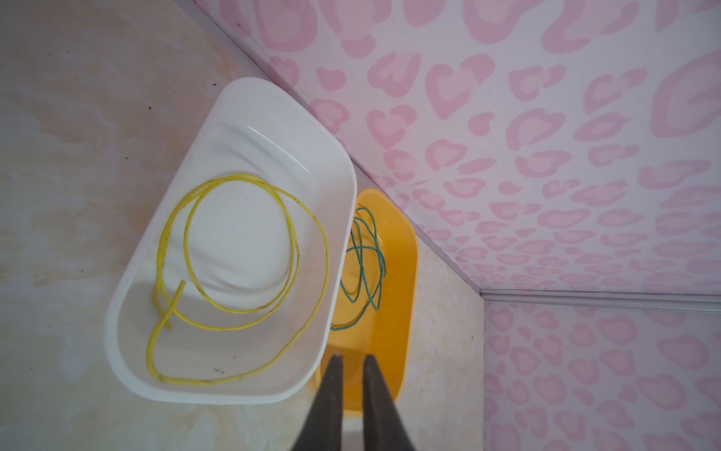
- How far away from the viewer does the spot at column 146, row 95 sit?
- 21.7 centimetres
- 46 centimetres — is the spot at column 343, row 107 closer than that to the camera?
- Yes
- What's the spatial distance between the spot at column 409, row 123 and the spot at column 343, row 107?
- 9.4 centimetres
- How far would I have to move to get from the spot at column 317, row 423 to the spot at column 382, row 118 in a straight line?
- 35.3 centimetres
- Depth of the spot at column 409, row 123 from the viewer?
- 35.5 centimetres
- I'd like to know which is nearer the camera: the spot at column 382, row 118 or the spot at column 436, row 308.
- The spot at column 382, row 118
